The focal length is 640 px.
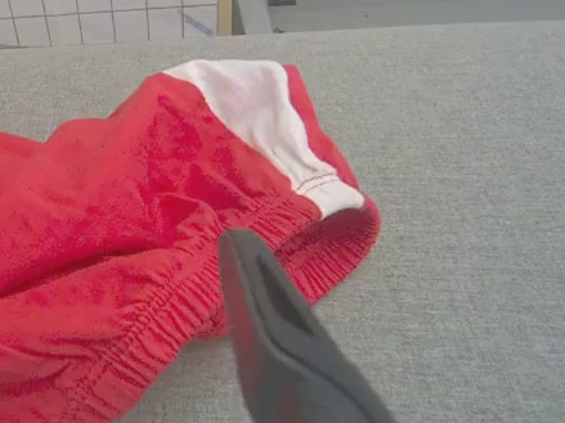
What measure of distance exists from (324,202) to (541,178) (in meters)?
0.115

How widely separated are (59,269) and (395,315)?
117 mm

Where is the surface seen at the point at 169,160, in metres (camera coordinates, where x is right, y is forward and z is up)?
(-0.040, 0.235, 0.019)

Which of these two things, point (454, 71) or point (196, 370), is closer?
point (196, 370)

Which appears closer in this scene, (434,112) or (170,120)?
(170,120)

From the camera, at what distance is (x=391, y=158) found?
0.306 m

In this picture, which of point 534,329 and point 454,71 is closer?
point 534,329

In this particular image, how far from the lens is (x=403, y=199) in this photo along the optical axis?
0.942 feet

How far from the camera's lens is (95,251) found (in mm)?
206

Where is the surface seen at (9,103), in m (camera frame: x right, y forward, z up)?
(-0.144, 0.323, 0.059)

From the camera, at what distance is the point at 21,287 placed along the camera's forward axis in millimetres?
193

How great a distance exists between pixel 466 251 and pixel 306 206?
0.072 metres

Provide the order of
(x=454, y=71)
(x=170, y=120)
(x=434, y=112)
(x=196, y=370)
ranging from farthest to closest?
(x=454, y=71)
(x=434, y=112)
(x=170, y=120)
(x=196, y=370)

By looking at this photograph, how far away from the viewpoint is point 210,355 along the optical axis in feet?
0.731

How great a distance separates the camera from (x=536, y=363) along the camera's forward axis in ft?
0.785

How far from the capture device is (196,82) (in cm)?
25.4

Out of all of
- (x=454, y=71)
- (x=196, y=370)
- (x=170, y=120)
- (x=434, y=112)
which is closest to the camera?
(x=196, y=370)

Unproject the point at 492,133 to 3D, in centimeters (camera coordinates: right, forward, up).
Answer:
(9.0, 32.7, 3.6)

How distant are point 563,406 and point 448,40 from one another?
234 millimetres

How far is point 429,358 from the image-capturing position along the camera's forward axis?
23.4 cm

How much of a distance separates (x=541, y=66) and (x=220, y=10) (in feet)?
1.911

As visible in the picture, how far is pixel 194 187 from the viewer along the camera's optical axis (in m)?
0.234

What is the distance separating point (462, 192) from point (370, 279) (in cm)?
6.5
